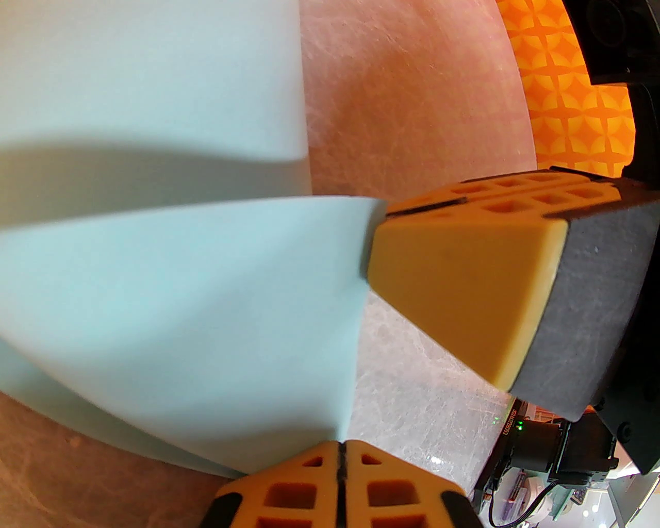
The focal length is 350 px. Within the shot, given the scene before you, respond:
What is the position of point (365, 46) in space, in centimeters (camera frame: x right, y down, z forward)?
(1.2, -8.1, 10.2)

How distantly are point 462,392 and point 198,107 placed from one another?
7.72 inches

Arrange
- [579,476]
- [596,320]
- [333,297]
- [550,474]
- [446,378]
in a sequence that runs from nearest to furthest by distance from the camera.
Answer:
[596,320] < [333,297] < [446,378] < [579,476] < [550,474]

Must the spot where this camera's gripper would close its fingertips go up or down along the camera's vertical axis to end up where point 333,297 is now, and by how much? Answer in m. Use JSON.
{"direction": "up", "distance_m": 0.041}

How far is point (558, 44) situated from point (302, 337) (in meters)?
0.60

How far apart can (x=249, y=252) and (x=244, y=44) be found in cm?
5.2

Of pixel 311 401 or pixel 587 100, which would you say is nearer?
pixel 311 401

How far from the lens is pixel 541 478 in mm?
280

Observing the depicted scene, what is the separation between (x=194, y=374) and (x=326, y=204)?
0.04 meters

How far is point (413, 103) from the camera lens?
0.13 m

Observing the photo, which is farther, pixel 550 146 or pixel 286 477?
pixel 550 146

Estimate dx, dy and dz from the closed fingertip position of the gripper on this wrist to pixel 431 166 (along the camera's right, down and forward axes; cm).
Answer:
(4.9, -9.3, 4.8)

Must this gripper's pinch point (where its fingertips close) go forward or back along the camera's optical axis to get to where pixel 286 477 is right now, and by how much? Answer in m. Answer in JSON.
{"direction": "back", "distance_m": 0.024}

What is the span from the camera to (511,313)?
0.179 feet

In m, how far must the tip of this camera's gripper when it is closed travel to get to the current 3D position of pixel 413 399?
0.06

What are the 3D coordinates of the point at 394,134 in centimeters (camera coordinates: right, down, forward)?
(2.3, -5.1, 11.6)

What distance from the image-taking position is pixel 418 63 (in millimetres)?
131

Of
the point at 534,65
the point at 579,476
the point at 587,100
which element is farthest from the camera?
the point at 534,65

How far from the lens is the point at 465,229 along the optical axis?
58 millimetres

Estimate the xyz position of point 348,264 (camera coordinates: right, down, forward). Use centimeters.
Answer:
(0.4, -0.3, 8.1)

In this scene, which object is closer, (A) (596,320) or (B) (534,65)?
(A) (596,320)

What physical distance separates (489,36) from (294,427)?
0.36 metres

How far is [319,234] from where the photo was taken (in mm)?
74

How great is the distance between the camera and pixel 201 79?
6.0 cm

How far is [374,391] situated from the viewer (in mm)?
115

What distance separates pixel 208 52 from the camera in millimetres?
60

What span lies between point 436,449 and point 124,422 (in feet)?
0.55
